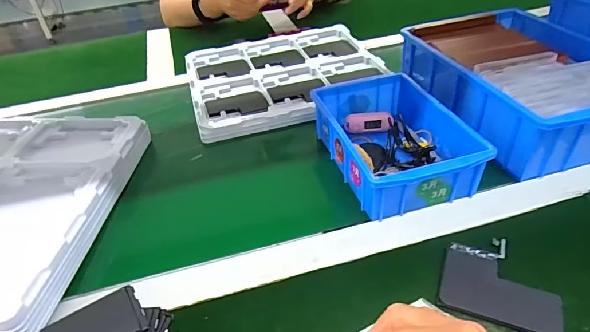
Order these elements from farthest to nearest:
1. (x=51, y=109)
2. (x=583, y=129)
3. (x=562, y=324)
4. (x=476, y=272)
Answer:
(x=51, y=109) > (x=583, y=129) > (x=476, y=272) > (x=562, y=324)

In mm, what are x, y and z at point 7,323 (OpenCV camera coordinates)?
(-221, 121, 296)

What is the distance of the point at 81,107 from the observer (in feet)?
2.054

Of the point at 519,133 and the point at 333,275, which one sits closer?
the point at 333,275

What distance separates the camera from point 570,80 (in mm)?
451

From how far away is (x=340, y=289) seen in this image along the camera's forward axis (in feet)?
1.161

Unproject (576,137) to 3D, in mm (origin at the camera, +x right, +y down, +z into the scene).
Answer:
(289, -29, 415)

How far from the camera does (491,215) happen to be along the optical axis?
40.6cm

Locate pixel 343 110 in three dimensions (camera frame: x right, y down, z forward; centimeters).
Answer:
(6.4, -7.4, 52.9)

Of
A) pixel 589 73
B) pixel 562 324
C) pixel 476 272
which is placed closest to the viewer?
pixel 562 324

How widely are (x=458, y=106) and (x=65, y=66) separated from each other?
0.733 m

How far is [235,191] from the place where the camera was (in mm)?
509

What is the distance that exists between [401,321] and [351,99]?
1.100ft

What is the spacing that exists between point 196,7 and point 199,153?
44.4 cm

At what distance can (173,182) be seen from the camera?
495mm

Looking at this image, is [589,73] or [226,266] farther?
[589,73]

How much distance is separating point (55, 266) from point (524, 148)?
1.539 feet

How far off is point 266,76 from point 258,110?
3.78 inches

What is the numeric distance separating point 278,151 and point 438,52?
246mm

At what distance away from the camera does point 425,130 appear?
19.24 inches

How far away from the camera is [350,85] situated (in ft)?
1.702

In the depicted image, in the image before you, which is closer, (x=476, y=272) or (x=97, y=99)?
(x=476, y=272)

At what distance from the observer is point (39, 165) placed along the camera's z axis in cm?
46.5
